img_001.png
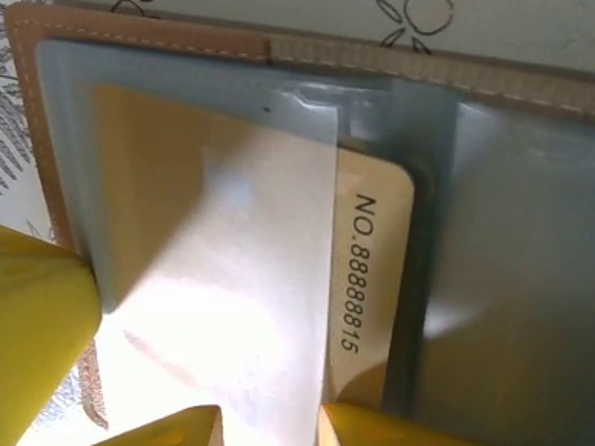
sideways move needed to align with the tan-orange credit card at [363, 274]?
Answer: 1.2 cm to the right
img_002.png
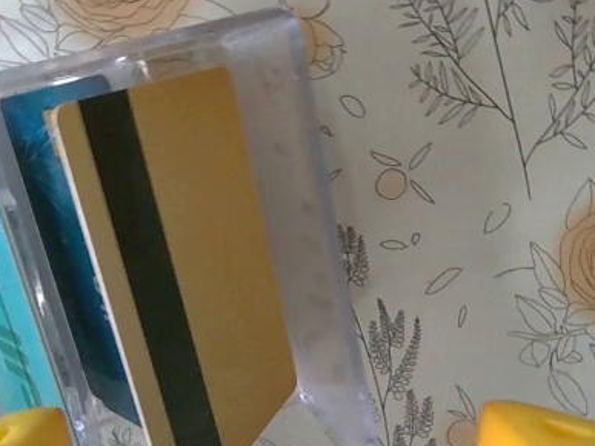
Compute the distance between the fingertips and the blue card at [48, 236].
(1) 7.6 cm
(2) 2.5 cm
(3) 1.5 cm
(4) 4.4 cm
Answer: 1
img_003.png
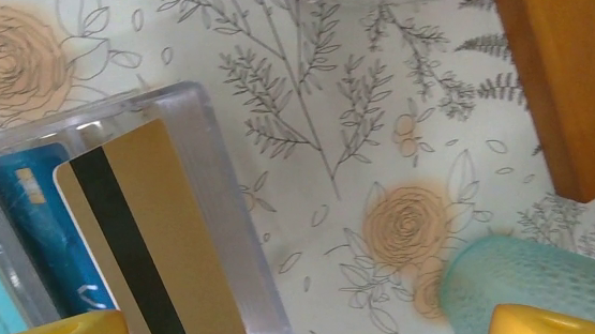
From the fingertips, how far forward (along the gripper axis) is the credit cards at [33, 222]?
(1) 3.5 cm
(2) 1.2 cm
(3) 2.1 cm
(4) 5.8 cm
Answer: 1
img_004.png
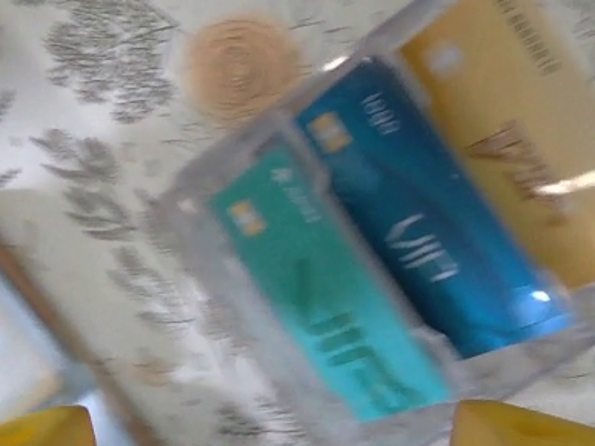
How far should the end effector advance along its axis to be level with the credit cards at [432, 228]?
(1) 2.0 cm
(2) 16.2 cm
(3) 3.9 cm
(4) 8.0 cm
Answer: 4
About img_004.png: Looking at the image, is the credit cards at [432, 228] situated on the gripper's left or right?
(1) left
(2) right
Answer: 2
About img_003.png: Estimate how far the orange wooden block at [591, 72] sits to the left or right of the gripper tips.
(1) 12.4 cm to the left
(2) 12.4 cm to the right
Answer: 2
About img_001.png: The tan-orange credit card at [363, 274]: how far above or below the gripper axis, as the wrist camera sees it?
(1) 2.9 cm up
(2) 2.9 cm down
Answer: 1
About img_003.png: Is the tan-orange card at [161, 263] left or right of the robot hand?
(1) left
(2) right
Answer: 1
